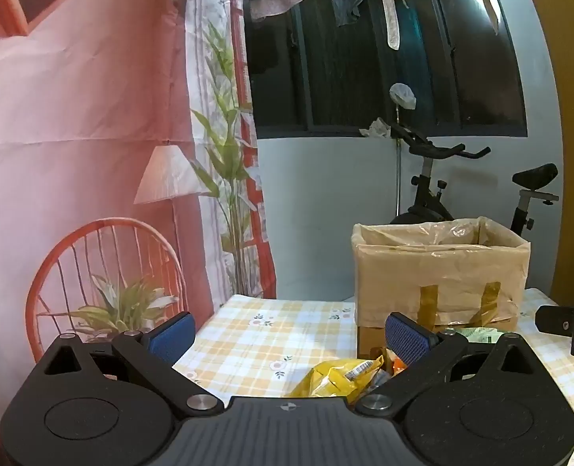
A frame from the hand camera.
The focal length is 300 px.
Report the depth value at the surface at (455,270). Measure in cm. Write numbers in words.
thirty-nine centimetres
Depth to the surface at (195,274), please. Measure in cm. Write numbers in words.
seventy centimetres
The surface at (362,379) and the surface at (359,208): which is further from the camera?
the surface at (359,208)
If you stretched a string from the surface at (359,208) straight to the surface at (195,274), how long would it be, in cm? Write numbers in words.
one hundred twenty-three centimetres
